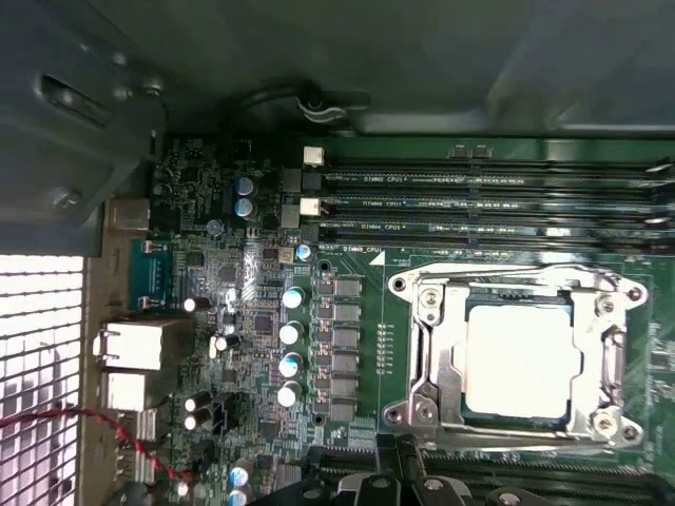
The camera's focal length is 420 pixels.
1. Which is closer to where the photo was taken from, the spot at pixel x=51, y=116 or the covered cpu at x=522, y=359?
the spot at pixel x=51, y=116
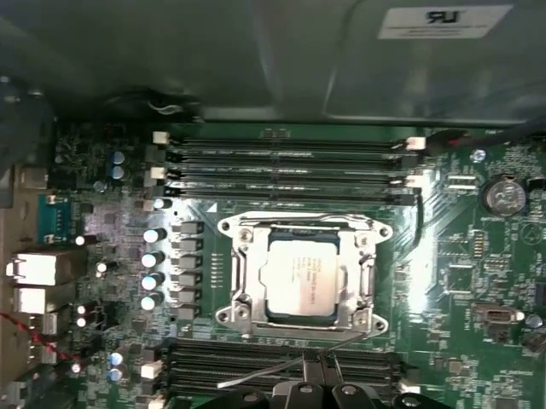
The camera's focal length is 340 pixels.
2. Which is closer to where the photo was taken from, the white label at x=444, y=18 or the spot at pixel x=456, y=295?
the white label at x=444, y=18
